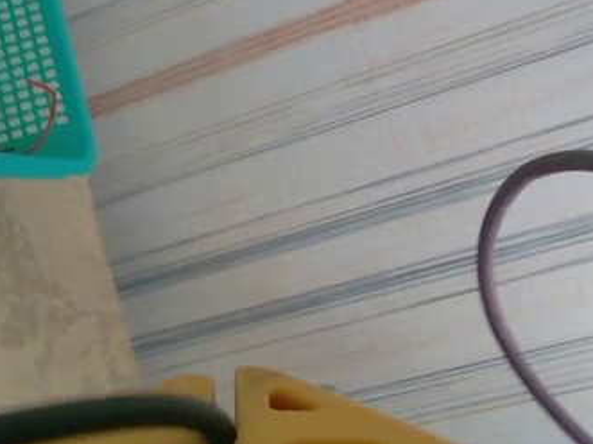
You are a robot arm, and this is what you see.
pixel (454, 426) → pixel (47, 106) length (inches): 21.0
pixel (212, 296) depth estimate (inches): 32.5
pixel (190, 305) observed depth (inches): 32.7
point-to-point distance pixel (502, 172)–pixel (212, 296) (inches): 13.8
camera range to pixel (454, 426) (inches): 31.0
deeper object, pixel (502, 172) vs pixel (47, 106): pixel (502, 172)
